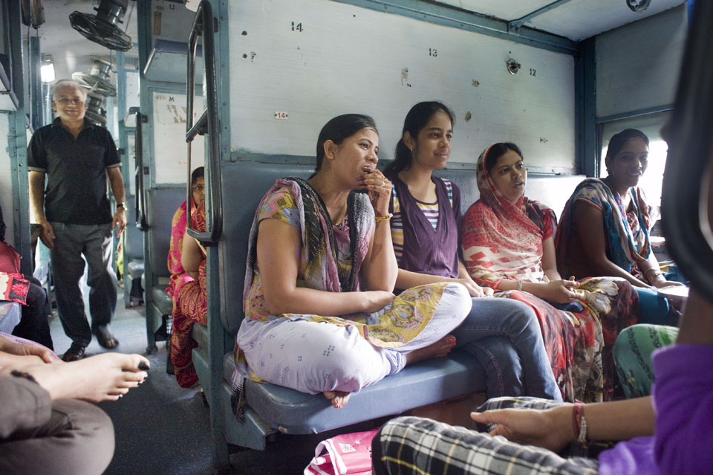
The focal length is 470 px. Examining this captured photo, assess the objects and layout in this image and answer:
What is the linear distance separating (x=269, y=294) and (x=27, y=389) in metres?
0.94

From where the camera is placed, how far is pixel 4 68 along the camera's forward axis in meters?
2.74

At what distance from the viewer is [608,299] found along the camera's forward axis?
211 centimetres

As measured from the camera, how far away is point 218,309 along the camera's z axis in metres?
1.94

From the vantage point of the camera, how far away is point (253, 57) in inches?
83.5

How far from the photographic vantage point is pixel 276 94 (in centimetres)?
220

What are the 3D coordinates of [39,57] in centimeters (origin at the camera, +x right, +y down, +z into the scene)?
(-430, -244, 642)

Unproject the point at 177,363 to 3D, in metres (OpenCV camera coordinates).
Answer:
(-0.93, 0.65, 2.45)

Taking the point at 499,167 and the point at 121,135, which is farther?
the point at 121,135

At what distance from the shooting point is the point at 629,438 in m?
0.86

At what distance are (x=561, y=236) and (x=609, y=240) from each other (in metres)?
0.26

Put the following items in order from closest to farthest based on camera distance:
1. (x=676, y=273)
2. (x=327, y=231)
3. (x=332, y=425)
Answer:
(x=332, y=425) → (x=327, y=231) → (x=676, y=273)

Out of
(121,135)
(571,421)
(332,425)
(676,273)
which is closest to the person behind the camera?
(571,421)

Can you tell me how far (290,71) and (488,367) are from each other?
157 centimetres

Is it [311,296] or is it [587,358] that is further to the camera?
[587,358]

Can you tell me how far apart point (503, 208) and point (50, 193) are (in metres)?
3.10

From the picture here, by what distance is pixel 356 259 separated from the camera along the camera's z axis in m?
1.89

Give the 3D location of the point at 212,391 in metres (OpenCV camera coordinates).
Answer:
(-0.59, 0.62, 1.92)

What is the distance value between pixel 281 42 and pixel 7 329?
5.74 feet

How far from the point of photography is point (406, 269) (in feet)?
7.11

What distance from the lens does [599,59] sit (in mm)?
3465

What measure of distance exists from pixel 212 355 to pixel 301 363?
2.31ft

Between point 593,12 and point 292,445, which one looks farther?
point 593,12
